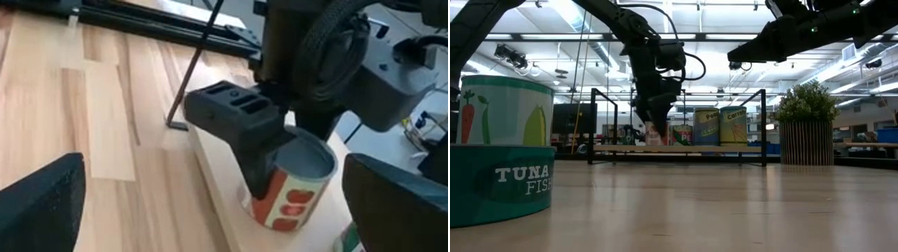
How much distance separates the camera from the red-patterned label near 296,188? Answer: 32.1cm
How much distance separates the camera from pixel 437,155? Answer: 239.3cm
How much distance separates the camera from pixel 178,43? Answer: 66.2cm
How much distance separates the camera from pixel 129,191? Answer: 38.1cm
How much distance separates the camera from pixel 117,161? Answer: 40.5cm
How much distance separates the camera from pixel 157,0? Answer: 77.7cm
